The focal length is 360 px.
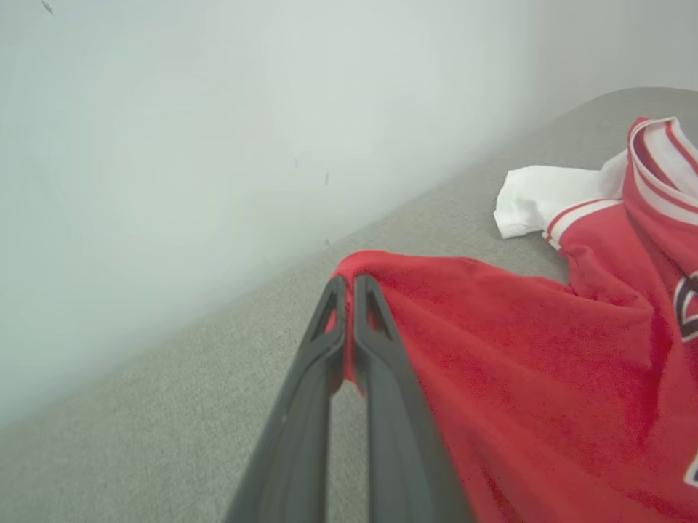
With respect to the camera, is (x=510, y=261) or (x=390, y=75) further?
(x=390, y=75)

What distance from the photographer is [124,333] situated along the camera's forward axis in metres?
0.42

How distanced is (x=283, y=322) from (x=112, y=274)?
24.5 cm

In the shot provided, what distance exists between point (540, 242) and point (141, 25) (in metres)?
0.39

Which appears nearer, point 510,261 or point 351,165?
point 510,261

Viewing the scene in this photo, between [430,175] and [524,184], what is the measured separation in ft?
0.81

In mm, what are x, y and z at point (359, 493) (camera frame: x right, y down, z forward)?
(5, 114, 165)

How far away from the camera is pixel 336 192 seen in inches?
19.40

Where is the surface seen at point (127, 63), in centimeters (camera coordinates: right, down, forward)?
(-20.4, -18.3, 32.1)

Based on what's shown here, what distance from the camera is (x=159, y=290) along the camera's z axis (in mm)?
422

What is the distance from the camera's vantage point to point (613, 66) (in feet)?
2.21

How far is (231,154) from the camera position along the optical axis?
40.1cm

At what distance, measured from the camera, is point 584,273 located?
0.749ft

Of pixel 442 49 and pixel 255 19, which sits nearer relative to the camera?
pixel 255 19

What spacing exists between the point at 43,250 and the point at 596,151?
1.924 ft

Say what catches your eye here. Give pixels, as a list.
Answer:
- red cloth [534,349]

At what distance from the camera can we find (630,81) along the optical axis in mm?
722

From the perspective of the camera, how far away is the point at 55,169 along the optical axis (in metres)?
0.32
